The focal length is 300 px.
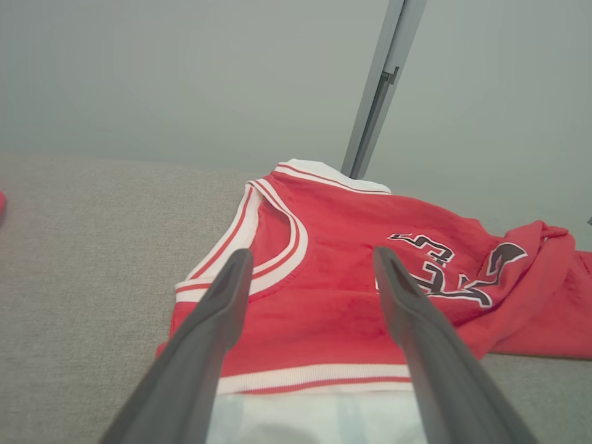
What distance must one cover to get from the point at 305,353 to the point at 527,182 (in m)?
0.982

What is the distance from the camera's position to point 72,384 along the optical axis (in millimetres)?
150

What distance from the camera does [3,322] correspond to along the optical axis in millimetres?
169

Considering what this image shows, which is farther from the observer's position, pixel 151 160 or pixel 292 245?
pixel 151 160

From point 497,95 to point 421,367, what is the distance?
833mm

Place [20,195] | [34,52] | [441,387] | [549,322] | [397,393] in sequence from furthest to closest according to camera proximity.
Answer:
[34,52]
[20,195]
[549,322]
[397,393]
[441,387]

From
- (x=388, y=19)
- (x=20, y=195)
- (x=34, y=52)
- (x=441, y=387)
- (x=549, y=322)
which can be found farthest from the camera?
(x=388, y=19)

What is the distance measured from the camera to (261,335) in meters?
0.166

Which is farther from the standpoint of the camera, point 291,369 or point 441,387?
point 291,369

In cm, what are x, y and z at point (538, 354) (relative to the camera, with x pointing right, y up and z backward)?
(18.5, -10.1, -20.7)

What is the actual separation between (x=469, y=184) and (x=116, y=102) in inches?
33.63

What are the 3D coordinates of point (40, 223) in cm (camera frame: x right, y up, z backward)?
(-19.7, -0.1, -24.1)

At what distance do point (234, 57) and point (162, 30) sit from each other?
12.0 centimetres

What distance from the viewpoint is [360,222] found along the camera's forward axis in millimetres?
303

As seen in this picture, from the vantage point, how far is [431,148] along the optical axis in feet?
2.423

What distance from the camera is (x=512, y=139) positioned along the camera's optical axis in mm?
752

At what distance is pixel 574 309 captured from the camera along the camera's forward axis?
0.763 ft

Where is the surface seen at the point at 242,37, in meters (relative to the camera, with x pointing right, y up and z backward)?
(-0.092, 0.323, -0.545)

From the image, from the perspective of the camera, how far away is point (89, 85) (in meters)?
0.541

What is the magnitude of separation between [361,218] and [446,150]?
56.9cm

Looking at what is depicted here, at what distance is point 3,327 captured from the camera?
0.167 meters

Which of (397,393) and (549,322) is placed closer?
(397,393)

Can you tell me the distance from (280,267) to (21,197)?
0.233m
